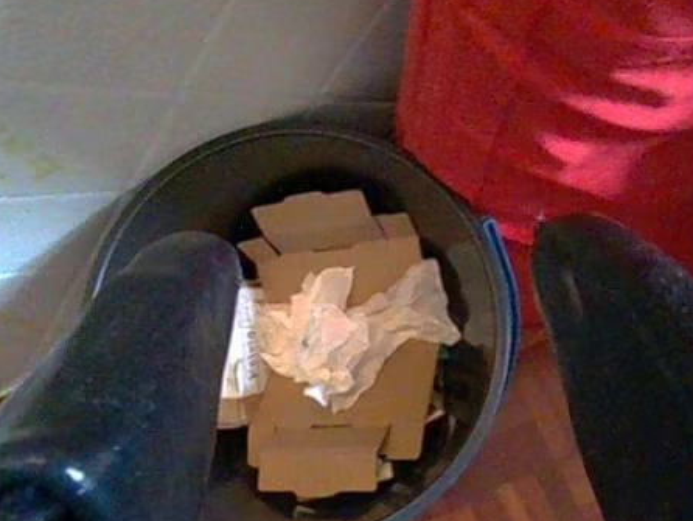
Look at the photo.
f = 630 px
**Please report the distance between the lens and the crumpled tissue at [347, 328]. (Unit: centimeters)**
54.5

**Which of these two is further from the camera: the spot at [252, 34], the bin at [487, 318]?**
bin at [487, 318]

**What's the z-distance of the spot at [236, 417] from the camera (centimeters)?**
53.8

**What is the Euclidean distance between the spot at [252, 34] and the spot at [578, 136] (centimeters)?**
19.3

